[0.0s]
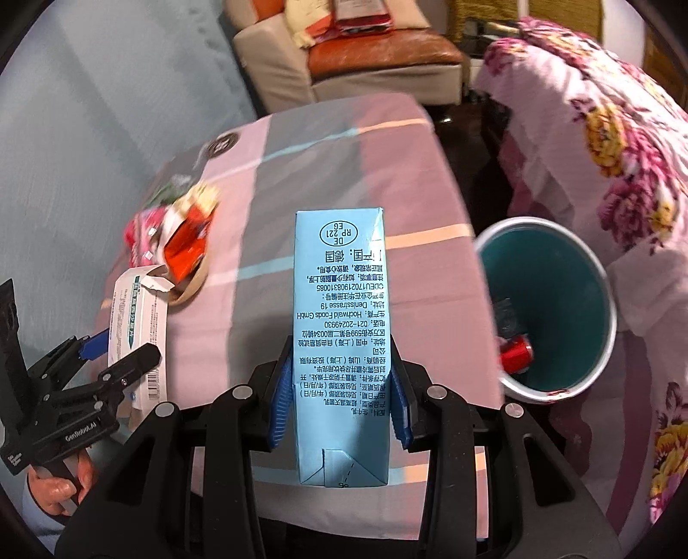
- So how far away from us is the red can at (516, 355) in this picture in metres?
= 0.326
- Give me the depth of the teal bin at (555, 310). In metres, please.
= 0.326
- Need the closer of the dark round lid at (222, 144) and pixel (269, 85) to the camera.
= dark round lid at (222, 144)
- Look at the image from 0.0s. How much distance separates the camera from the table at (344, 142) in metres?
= 0.343
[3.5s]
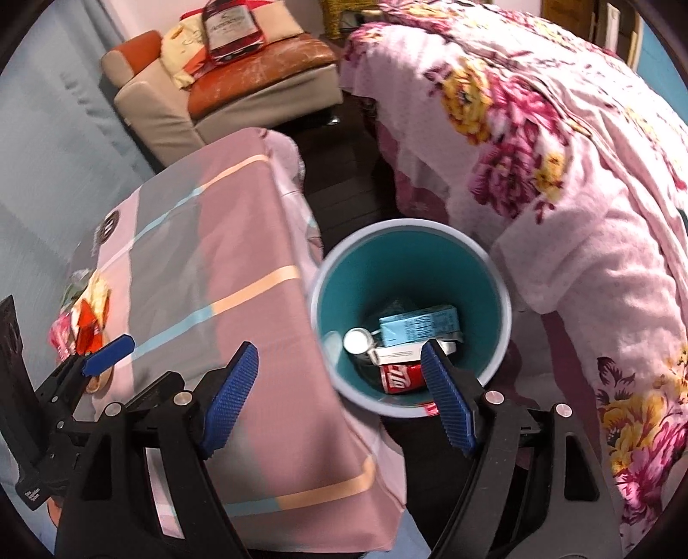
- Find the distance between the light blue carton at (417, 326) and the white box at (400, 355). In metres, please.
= 0.051
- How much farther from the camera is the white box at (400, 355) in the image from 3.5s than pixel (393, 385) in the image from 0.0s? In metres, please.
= 0.289
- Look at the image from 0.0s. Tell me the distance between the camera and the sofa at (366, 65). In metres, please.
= 0.785
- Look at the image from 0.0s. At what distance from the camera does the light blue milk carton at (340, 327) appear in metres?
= 0.099
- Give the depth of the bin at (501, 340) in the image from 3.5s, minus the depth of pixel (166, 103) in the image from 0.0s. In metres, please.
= -0.244
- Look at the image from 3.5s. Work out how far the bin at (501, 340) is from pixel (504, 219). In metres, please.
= 0.152
